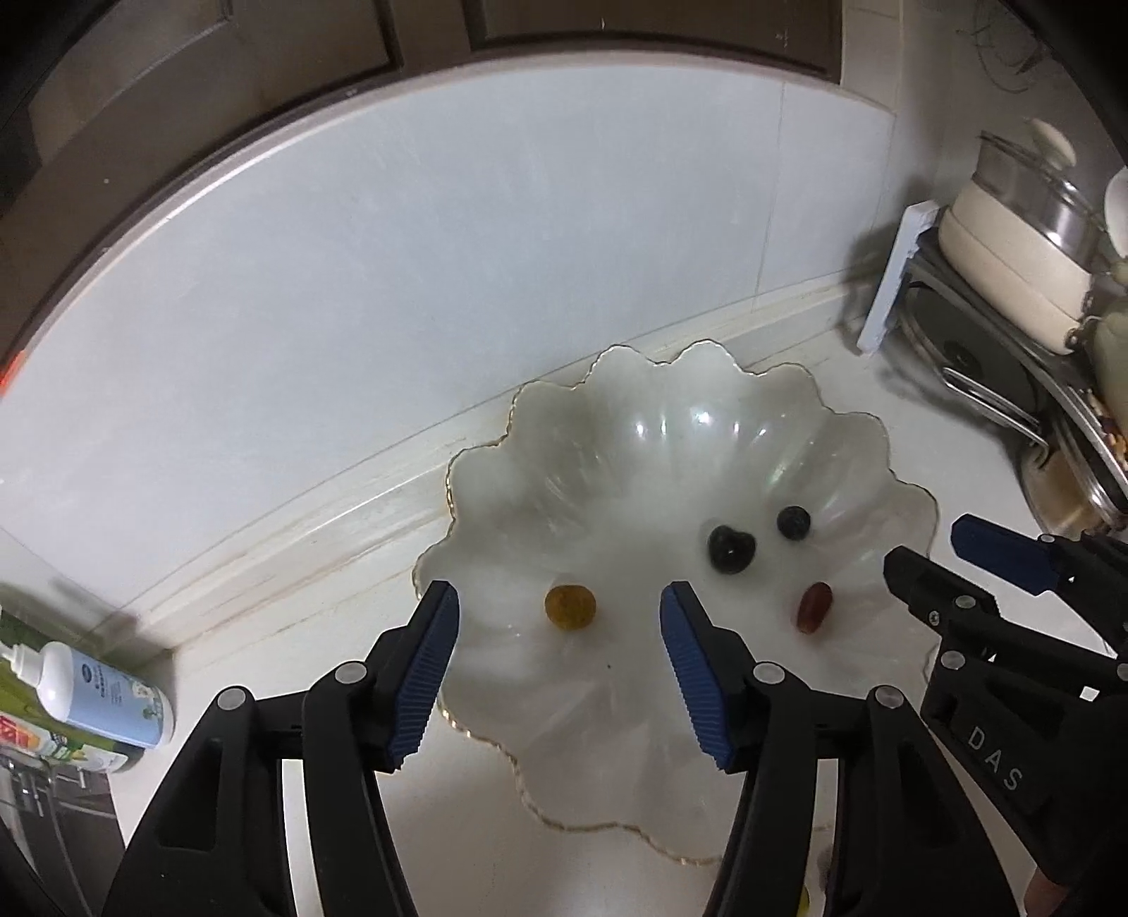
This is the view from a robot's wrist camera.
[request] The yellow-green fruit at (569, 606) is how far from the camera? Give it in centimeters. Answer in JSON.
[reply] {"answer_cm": 22.3}
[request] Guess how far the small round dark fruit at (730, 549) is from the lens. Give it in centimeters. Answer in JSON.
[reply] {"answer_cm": 22.8}
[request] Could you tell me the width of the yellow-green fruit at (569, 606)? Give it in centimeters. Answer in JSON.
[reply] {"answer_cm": 2.7}
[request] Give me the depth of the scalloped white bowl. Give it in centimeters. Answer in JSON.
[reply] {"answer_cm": 27.7}
